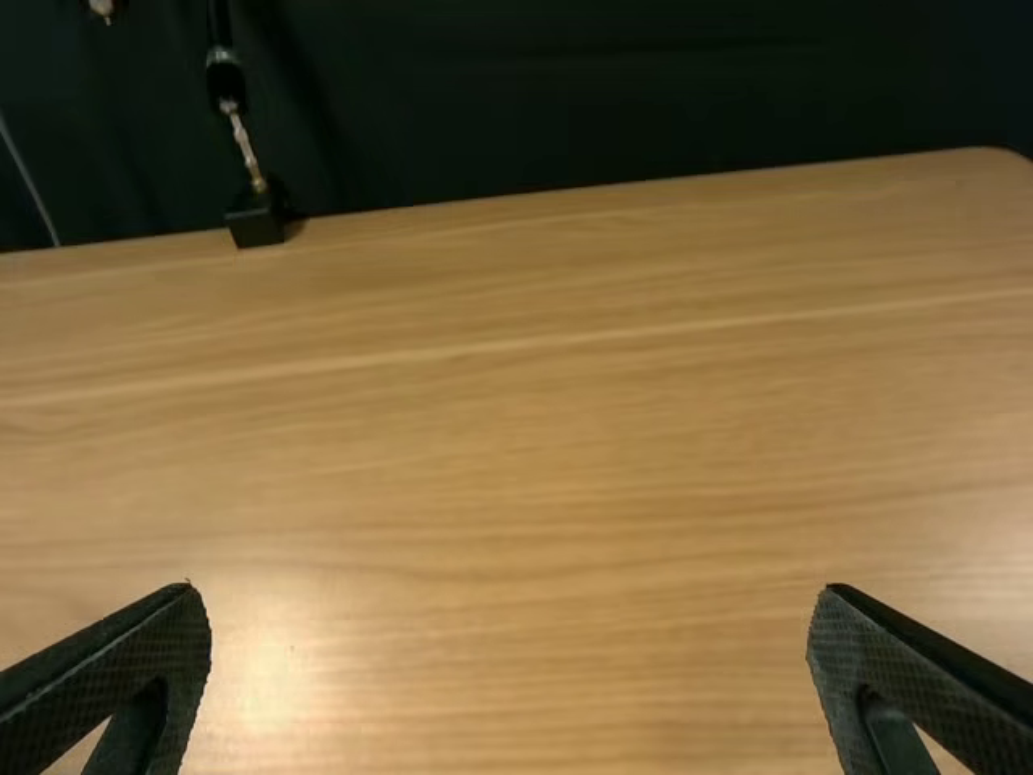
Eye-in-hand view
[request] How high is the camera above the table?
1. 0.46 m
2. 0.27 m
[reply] 2. 0.27 m
